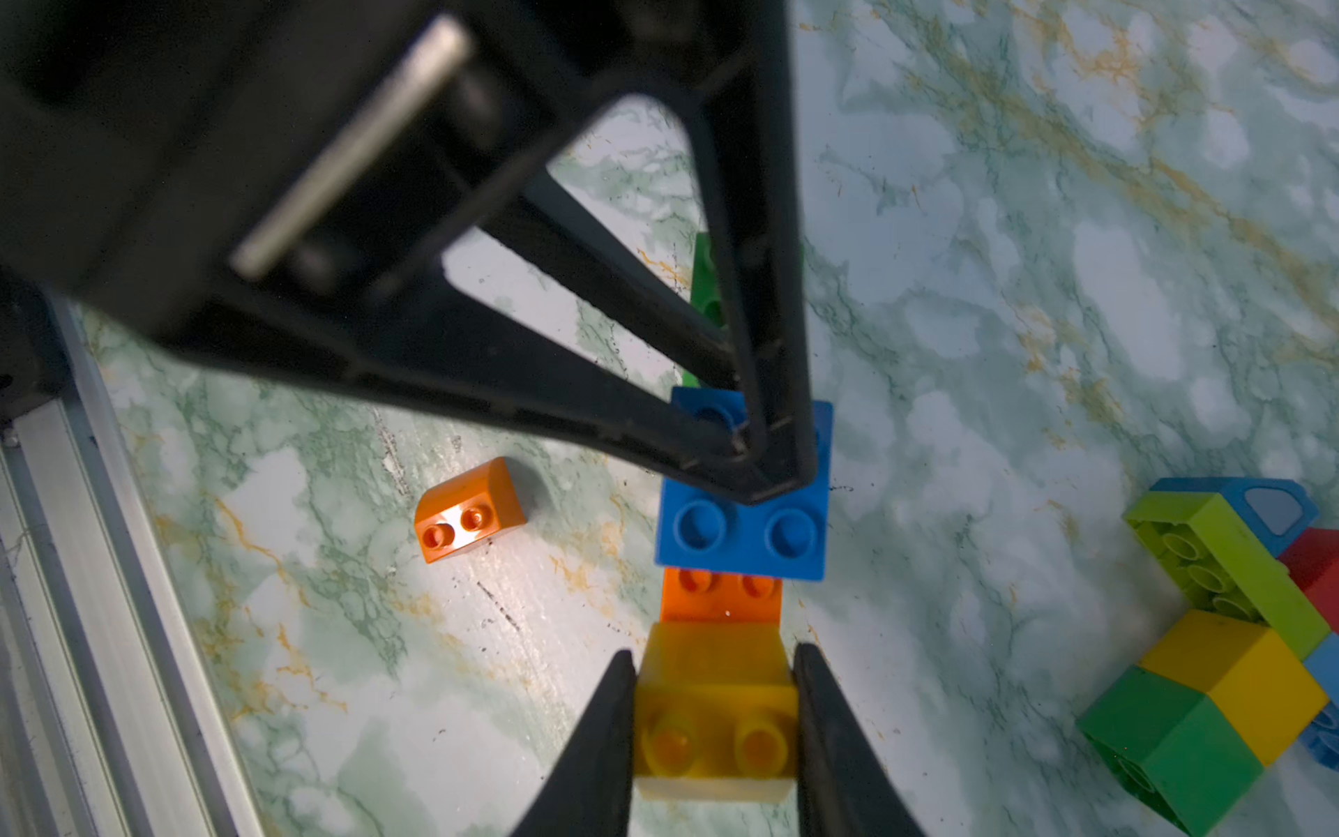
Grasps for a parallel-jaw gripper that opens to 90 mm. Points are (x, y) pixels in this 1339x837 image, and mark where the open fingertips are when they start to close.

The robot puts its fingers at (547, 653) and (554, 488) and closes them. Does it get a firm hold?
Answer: No

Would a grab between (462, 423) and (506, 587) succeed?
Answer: Yes

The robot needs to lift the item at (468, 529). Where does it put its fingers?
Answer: [[416, 492], [535, 531]]

